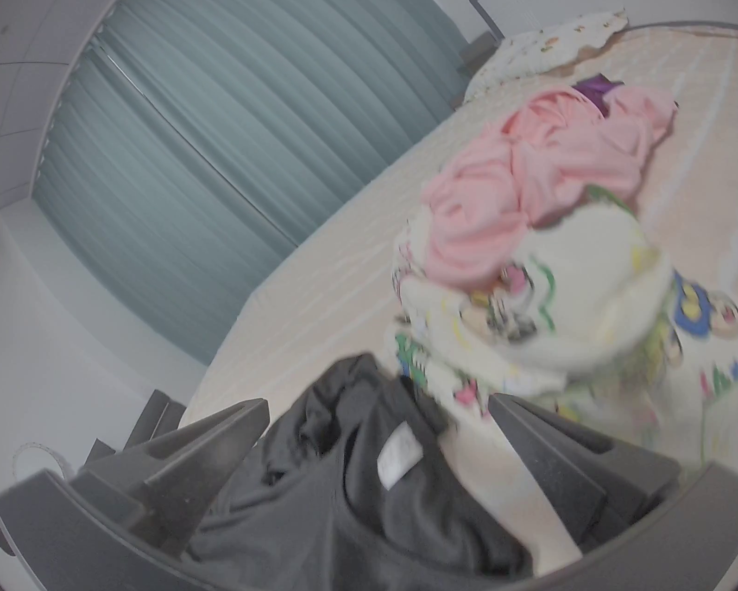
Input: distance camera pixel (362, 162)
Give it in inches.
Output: 51.6
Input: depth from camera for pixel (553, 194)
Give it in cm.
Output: 10.9
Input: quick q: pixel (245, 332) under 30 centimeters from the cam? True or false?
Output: False.
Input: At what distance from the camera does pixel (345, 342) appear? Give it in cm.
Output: 29.7
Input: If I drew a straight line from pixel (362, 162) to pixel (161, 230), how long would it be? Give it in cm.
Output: 151.2
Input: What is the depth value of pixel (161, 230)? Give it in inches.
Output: 54.1
